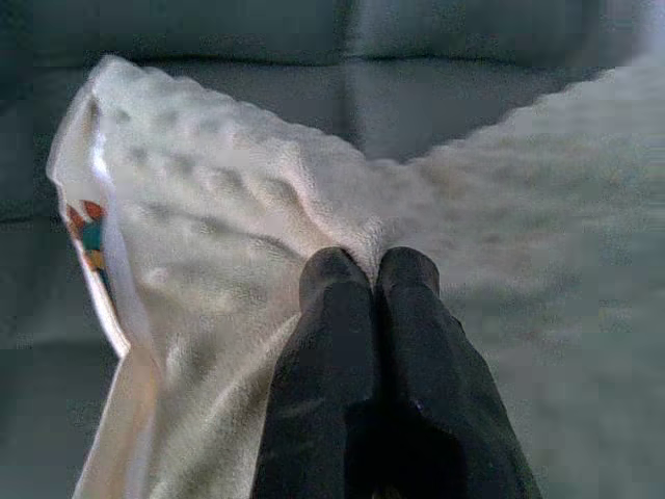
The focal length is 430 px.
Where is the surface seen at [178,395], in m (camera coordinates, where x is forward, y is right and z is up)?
(0.100, -0.037, -0.035)

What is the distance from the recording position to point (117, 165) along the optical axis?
5.98 inches

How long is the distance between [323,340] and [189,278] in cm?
7.2

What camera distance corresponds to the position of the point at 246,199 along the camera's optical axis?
127mm

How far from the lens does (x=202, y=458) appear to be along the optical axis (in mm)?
85

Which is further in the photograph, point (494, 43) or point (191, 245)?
point (494, 43)

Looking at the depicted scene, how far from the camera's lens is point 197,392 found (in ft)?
0.324

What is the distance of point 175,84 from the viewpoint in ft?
0.520

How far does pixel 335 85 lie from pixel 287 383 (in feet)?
2.725

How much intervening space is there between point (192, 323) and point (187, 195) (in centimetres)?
4.7

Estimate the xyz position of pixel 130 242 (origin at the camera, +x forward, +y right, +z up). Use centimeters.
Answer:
(13.8, -6.8, 0.2)

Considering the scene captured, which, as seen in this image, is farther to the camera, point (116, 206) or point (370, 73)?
point (370, 73)

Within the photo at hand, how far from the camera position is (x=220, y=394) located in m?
0.094

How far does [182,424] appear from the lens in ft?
0.305

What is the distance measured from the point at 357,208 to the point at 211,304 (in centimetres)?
4.8

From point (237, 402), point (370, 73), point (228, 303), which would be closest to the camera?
point (237, 402)

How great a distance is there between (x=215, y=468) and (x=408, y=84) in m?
0.866

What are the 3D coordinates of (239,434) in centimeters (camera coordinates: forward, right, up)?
(8.5, -2.0, -3.7)

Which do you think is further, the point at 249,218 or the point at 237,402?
the point at 249,218

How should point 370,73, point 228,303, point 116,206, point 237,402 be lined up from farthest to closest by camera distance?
point 370,73 → point 116,206 → point 228,303 → point 237,402

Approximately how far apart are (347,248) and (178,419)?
0.054 metres

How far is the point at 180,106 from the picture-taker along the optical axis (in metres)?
0.149

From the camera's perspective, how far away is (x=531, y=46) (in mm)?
894
